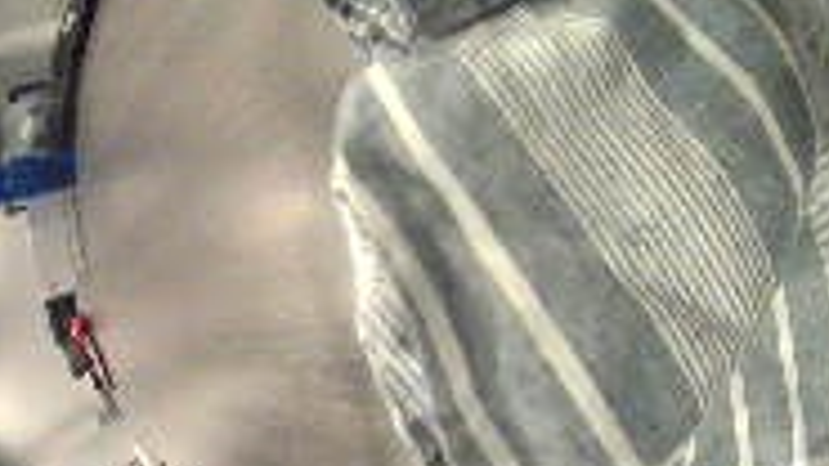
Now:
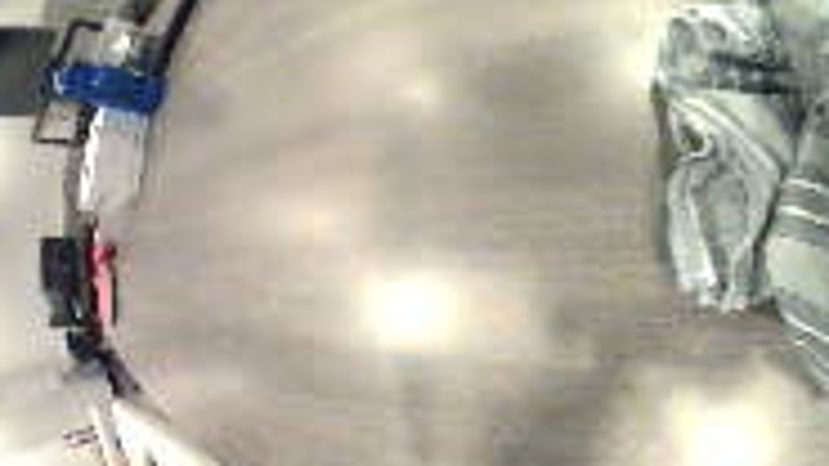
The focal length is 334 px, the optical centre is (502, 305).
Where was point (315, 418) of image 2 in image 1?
out of view
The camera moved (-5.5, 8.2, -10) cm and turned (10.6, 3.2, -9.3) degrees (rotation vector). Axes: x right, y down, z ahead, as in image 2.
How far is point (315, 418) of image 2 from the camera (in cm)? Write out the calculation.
Same point in image 1: out of view, so can't triangulate
Depth by eye ≈ 27.9 cm
